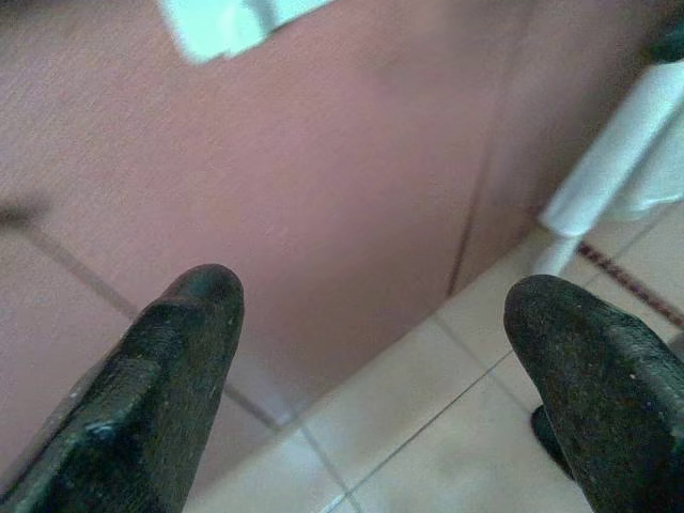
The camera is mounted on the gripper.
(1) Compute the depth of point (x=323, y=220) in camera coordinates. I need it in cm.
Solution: 34.4 centimeters
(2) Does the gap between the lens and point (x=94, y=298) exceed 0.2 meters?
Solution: Yep
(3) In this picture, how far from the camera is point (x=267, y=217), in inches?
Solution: 11.9 inches
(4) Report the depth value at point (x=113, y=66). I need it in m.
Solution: 0.181 meters
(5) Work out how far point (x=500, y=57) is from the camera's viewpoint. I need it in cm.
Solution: 33.3 centimeters
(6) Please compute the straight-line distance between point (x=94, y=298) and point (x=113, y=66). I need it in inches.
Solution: 5.4 inches
